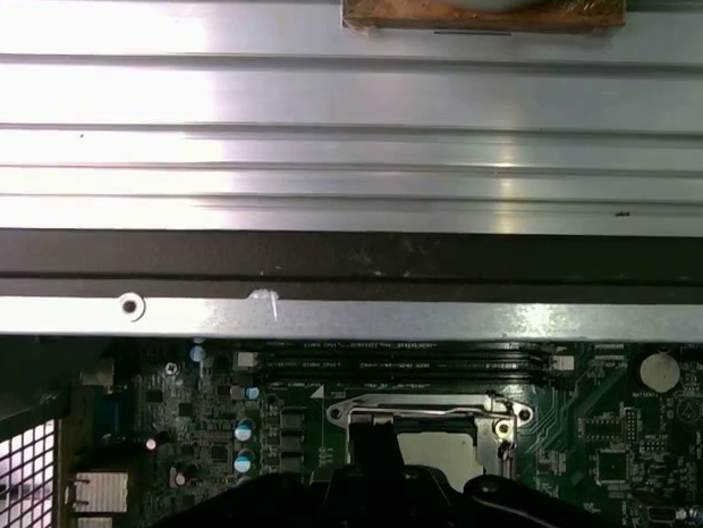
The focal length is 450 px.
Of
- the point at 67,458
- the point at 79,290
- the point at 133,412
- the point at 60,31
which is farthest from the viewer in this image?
the point at 60,31

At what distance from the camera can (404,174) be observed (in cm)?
25.6

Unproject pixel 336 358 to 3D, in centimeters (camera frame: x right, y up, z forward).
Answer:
(-0.8, -4.7, 22.3)

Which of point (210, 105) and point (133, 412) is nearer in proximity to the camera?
point (133, 412)

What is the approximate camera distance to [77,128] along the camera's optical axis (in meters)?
0.249

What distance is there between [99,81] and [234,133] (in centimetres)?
8.1

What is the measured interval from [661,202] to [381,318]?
255 millimetres

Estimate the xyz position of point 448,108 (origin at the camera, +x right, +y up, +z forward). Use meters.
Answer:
(0.055, 0.088, 0.256)

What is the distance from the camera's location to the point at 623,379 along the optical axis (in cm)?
22.7

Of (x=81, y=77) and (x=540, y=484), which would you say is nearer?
(x=540, y=484)

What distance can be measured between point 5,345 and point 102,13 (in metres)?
0.214

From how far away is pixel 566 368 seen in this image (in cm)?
20.9

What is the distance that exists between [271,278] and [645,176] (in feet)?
0.865

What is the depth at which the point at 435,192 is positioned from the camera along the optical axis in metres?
0.256

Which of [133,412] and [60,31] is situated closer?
[133,412]

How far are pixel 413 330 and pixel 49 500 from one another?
7.45 inches

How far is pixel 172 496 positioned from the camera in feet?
0.718

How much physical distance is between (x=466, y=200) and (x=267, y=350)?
137mm

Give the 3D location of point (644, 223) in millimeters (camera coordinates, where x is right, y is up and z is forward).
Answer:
(168, 23, 258)

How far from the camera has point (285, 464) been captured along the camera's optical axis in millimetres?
215

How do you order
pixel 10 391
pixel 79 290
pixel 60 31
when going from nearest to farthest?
pixel 79 290 → pixel 10 391 → pixel 60 31

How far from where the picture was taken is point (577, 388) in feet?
0.743

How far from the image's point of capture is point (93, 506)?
0.190 meters
